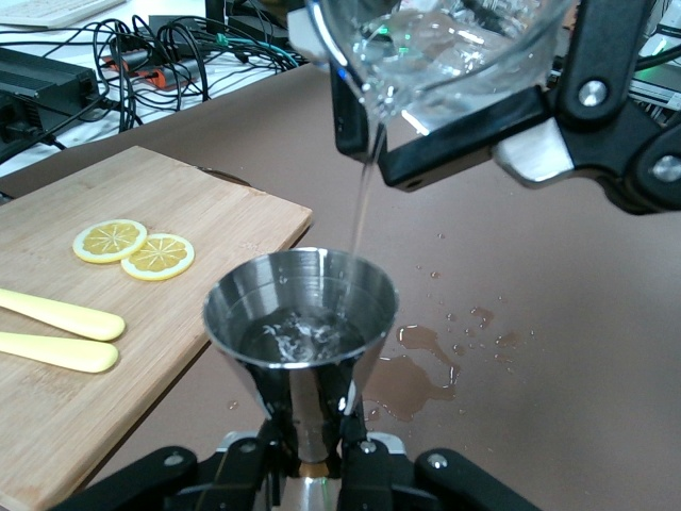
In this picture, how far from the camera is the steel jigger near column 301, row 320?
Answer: 12.9 centimeters
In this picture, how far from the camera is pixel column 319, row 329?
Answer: 12.9 centimeters
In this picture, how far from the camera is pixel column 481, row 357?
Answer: 36.7 centimeters
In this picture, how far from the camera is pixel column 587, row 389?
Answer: 36.1 centimeters
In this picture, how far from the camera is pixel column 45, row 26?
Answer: 78.2 centimeters
